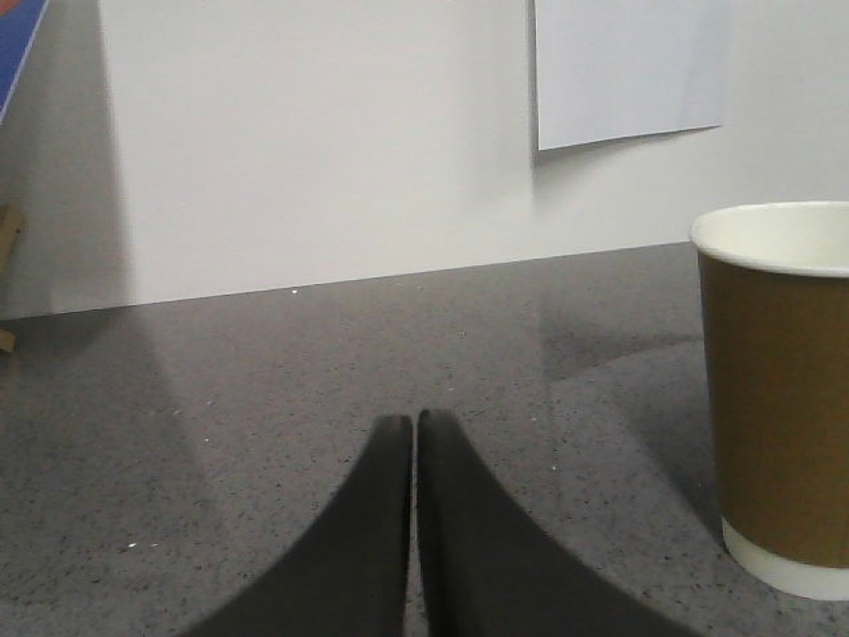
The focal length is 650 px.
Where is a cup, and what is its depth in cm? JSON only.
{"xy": [779, 397], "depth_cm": 21.7}
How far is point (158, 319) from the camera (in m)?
0.593
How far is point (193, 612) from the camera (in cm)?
25.2
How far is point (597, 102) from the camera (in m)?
0.619
